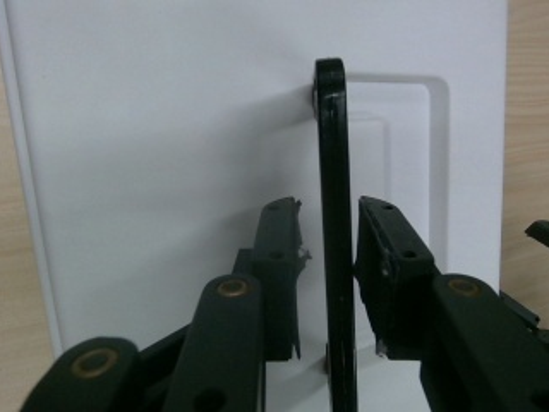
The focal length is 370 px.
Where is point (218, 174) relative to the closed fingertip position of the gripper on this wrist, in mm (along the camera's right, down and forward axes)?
(-39, -21, 52)

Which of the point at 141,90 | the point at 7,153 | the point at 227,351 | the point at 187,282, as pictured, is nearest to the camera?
the point at 227,351

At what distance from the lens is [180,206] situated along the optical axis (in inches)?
6.44

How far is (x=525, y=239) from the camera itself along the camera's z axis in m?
0.386

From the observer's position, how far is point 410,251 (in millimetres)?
78

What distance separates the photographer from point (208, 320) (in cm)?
6.3

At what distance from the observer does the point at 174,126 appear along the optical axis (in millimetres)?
156

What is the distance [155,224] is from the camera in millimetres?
162

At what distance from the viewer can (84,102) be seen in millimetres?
140

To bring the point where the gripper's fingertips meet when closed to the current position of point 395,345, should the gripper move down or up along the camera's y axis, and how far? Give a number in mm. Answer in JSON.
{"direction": "down", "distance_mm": 23}

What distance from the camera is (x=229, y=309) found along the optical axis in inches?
2.59

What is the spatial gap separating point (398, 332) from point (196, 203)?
10.9cm

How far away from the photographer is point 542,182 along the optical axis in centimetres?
37.7

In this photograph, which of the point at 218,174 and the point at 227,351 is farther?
the point at 218,174

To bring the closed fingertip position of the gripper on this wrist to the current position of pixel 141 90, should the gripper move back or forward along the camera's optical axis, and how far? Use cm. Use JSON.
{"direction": "forward", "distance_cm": 3.4}

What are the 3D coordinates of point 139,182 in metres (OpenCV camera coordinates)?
(-0.055, -0.010, 0.156)

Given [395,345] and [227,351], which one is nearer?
[227,351]

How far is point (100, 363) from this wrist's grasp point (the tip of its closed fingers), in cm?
7.1

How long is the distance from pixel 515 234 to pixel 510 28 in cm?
20.3

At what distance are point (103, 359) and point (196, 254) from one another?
11.0 cm

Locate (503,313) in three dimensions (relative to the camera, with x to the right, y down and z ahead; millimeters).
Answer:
(40, 19, 63)

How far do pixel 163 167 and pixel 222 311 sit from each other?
106 millimetres

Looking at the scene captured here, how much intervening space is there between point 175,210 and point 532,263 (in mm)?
408

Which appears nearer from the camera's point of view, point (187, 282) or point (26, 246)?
point (187, 282)

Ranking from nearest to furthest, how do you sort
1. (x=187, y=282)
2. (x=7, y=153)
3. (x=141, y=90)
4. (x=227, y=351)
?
(x=227, y=351) → (x=141, y=90) → (x=187, y=282) → (x=7, y=153)

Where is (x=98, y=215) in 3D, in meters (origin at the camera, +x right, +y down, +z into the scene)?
(-0.071, 0.004, 0.153)

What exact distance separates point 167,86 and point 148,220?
0.183ft
